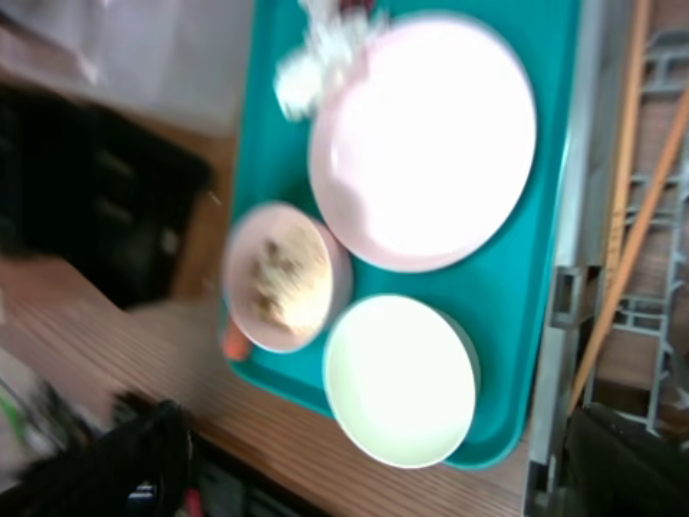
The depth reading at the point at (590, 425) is 0.08 m.
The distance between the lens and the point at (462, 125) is 0.34 m.
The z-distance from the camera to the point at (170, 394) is 0.56 m.
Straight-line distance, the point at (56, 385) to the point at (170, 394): 0.28 m.
